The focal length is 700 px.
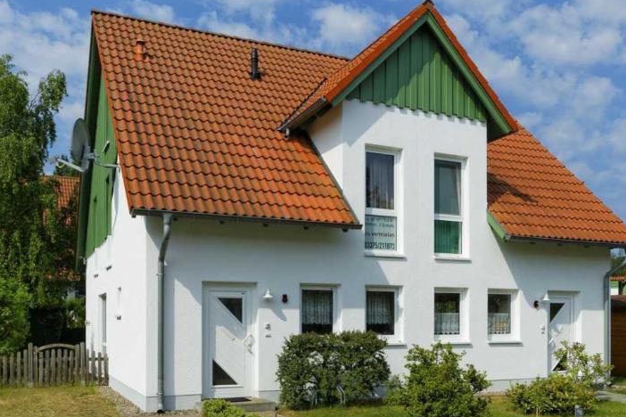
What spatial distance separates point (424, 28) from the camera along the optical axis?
1500 cm

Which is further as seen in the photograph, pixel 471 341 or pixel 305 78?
pixel 305 78

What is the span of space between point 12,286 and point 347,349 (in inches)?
451

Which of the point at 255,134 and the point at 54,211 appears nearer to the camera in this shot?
the point at 255,134

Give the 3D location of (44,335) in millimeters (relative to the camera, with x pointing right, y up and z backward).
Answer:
(-9568, -4538, -25248)

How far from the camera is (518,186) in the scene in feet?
55.6

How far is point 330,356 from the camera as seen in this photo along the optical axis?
12.7m

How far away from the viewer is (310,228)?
13629mm

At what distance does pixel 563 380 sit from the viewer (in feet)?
40.8

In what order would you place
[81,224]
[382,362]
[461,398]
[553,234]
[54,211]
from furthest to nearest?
[54,211], [81,224], [553,234], [382,362], [461,398]

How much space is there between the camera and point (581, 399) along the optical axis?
12098 mm

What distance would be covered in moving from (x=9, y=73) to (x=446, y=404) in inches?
875

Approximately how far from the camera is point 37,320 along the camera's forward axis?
25869mm

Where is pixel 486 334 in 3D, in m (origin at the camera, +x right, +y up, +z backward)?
(3.80, -2.76, -15.11)

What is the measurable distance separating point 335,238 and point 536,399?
4.80m

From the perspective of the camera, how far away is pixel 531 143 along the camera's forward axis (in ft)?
62.7

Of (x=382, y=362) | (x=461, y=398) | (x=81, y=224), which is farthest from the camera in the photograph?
(x=81, y=224)

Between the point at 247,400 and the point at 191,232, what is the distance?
129 inches

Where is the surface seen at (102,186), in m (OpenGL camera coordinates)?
(-5.32, 0.55, -18.13)

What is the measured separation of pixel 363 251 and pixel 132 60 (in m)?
6.50

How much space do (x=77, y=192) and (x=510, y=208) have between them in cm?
2181

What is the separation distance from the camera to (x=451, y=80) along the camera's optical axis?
50.4 ft

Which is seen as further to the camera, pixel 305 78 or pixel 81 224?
pixel 81 224
